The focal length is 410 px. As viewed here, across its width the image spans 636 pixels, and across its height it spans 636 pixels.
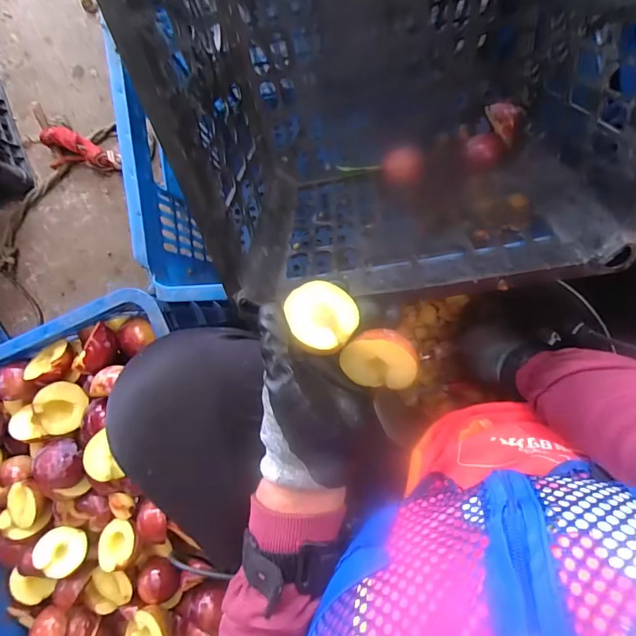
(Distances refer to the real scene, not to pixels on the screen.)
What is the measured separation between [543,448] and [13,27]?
4.539 feet

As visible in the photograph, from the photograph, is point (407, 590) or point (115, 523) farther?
point (115, 523)

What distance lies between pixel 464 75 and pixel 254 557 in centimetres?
51.4

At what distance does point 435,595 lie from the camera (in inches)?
7.78

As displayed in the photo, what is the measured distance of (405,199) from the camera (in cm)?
48.8

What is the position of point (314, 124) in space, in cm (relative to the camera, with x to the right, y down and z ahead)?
(-0.4, -24.8, 52.9)

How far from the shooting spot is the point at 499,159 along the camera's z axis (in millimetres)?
472

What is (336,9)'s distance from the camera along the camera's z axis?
17.96 inches

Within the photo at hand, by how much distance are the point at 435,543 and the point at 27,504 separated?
0.493 metres

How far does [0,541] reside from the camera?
515mm

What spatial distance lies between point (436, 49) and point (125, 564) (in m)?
0.667

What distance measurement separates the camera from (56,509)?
1.570 ft

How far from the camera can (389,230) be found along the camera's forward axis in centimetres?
44.9

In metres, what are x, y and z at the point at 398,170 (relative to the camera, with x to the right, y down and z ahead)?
(0.102, -0.188, 0.526)

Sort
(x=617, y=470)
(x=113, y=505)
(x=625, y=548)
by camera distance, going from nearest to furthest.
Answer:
(x=625, y=548) → (x=617, y=470) → (x=113, y=505)

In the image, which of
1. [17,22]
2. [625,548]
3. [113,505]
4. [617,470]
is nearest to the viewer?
[625,548]

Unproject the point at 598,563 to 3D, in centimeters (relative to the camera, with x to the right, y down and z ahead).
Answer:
(12.3, 10.8, 18.1)

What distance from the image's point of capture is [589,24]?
0.333 meters

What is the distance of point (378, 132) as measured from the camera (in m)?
0.528

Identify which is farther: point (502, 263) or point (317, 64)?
point (317, 64)

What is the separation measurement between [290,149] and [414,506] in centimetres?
45.0

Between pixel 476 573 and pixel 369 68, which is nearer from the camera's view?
pixel 476 573

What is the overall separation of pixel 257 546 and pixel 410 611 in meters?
0.124
